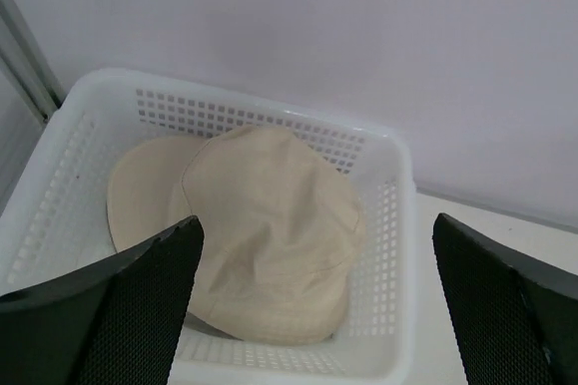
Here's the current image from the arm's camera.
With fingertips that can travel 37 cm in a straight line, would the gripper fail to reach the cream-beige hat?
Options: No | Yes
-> No
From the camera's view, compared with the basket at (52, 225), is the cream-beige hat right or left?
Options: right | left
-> right
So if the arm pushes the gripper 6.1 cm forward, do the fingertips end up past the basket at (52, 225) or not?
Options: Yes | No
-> No
